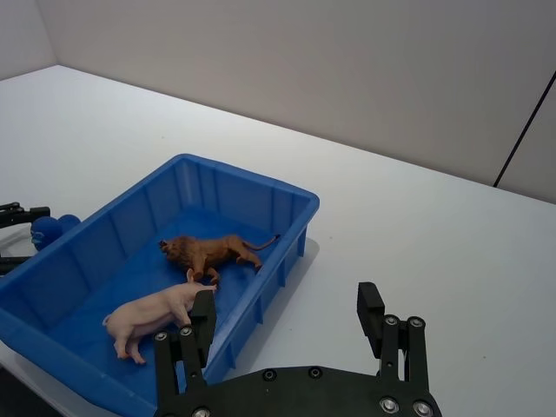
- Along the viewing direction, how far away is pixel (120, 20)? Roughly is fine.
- Roughly 0.66 m.
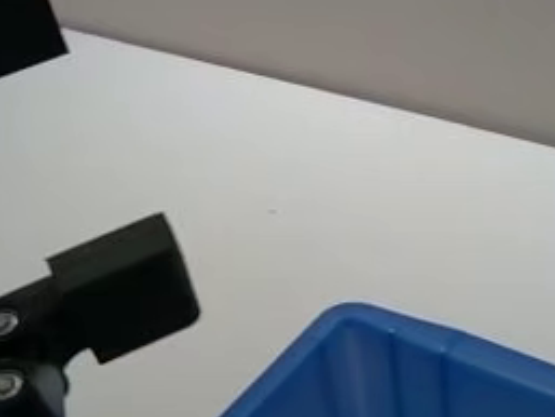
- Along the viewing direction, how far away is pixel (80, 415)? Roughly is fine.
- Roughly 0.41 m.
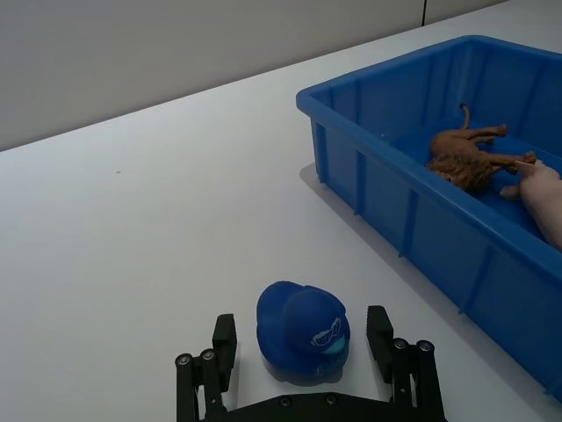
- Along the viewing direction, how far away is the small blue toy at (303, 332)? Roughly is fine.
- Roughly 0.14 m.
